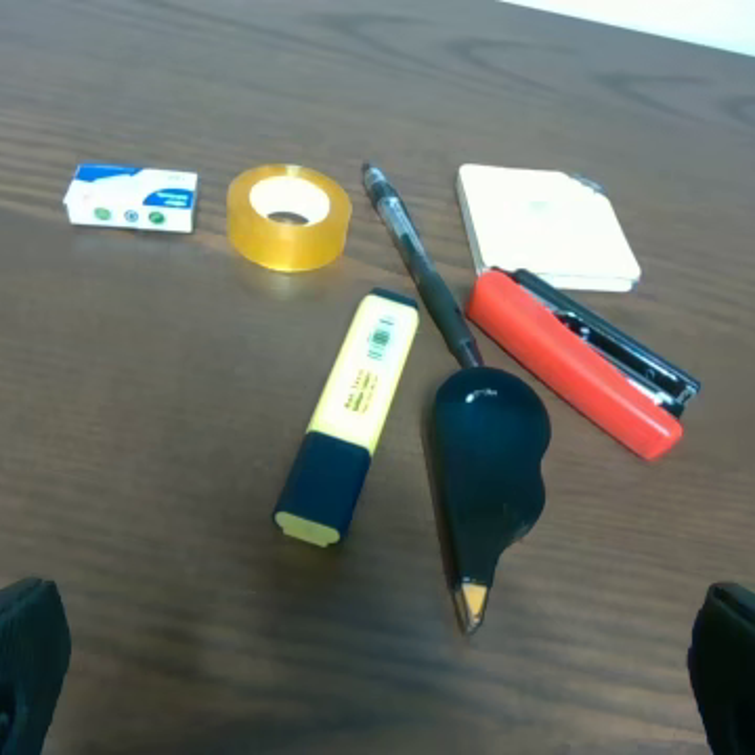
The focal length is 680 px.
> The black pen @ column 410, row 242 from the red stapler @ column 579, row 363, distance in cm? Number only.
9.8
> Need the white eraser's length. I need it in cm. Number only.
5.4
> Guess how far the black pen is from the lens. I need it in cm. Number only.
31.6
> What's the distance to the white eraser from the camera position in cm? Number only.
29.2
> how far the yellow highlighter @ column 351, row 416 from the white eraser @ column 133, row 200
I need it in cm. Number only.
14.1
